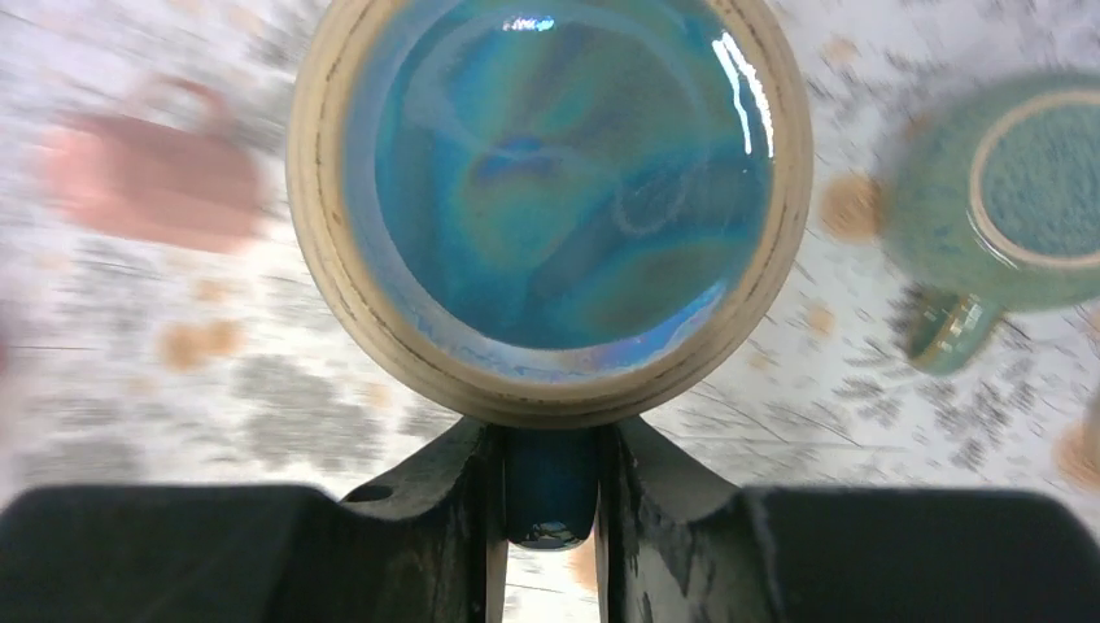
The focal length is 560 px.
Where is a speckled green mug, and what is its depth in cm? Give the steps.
Location: (991, 217)
Opposite edges: (991, 88), (991, 330)
Apparent size = 330 - 88 = 242 px
Physical size ~ 10.5 cm
Depth = focal length * physical size / apparent size = 560 * 10.5 / 242 = 24.3 cm
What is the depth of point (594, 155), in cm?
8.5
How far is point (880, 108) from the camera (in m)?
0.316
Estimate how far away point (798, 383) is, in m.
0.331
